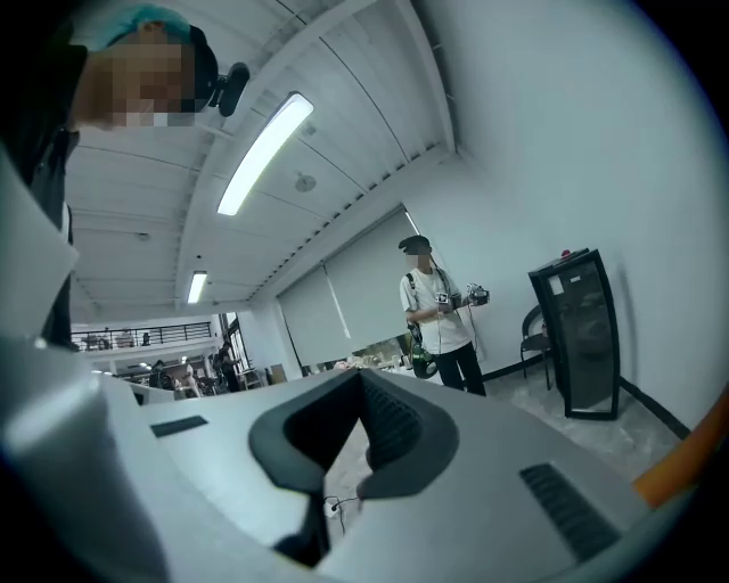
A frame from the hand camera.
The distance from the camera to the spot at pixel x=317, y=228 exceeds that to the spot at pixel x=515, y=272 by 1.34 metres.
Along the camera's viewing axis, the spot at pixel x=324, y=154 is 1.58 metres out.
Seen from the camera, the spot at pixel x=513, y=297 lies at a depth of 1.54 metres.
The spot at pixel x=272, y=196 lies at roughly 1.84 metres from the camera.
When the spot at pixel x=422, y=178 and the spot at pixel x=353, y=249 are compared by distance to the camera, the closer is the spot at pixel x=422, y=178.
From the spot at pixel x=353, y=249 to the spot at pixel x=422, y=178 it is 1.57 metres.
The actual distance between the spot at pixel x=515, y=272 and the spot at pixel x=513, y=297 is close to 0.28 metres.
